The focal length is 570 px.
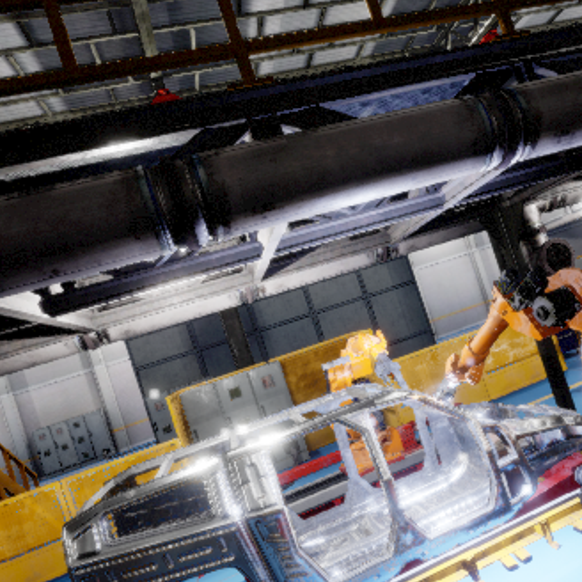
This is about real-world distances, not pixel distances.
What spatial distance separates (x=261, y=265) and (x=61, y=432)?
79.1 ft

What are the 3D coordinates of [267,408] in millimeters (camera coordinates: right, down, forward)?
(-411, 2478, 12178)

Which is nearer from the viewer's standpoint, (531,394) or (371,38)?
(531,394)

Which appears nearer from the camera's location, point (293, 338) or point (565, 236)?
point (293, 338)

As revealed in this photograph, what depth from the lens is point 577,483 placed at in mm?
5257

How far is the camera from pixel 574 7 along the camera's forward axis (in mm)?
15486

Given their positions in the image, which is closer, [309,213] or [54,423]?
[309,213]

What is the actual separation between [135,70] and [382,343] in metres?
3.71

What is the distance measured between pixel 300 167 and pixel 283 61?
12341mm

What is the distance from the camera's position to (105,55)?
12.4 m

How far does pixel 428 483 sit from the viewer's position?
643 cm

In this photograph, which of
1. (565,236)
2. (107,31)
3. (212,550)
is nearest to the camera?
(212,550)

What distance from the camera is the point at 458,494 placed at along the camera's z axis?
607cm

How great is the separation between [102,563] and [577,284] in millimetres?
3865

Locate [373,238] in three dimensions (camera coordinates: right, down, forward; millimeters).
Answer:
(1202, -739, 7917)

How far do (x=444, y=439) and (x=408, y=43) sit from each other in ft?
39.5

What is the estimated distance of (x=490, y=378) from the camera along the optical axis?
11.5 metres

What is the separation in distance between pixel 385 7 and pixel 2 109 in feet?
28.6

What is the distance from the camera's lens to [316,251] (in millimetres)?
7785

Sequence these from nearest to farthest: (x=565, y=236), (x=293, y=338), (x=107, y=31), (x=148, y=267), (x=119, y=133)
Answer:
1. (x=119, y=133)
2. (x=148, y=267)
3. (x=107, y=31)
4. (x=293, y=338)
5. (x=565, y=236)

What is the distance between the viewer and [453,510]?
5.49m

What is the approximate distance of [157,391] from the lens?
62.9 ft

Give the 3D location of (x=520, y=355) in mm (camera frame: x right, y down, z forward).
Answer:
(5008, 1404, 11643)
